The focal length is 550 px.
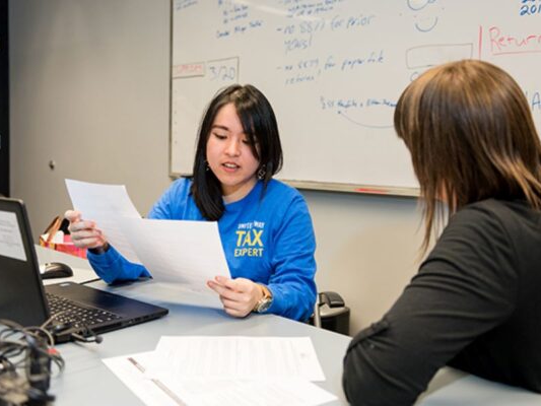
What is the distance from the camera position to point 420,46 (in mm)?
1967

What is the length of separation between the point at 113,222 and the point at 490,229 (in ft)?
2.91

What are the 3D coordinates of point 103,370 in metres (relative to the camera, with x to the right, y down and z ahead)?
(-0.28, 0.28, 0.93)

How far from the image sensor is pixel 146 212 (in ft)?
10.7

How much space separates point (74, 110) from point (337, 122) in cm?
230

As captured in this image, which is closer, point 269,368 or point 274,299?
point 269,368

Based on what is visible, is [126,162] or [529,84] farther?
[126,162]

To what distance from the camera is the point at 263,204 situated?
60.4 inches

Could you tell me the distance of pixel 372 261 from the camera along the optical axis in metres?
2.20

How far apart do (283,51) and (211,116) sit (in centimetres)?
98

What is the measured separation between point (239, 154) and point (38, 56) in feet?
10.7

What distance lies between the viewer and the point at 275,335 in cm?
113

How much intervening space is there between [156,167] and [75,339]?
7.09 feet

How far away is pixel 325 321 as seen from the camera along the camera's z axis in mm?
2151

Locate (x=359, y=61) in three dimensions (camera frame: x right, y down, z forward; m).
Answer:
(0.35, -0.55, 2.13)

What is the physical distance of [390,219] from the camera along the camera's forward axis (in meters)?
2.12

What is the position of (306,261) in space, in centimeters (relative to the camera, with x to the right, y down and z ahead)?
(9, 15, 145)

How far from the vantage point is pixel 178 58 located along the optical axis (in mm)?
2938

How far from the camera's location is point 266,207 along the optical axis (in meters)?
1.53

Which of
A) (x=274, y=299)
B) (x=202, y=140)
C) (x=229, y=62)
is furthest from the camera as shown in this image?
(x=229, y=62)

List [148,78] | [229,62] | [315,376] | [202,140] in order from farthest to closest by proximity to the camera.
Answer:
[148,78]
[229,62]
[202,140]
[315,376]

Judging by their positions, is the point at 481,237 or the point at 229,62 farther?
the point at 229,62

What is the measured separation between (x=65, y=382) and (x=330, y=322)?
1423 millimetres
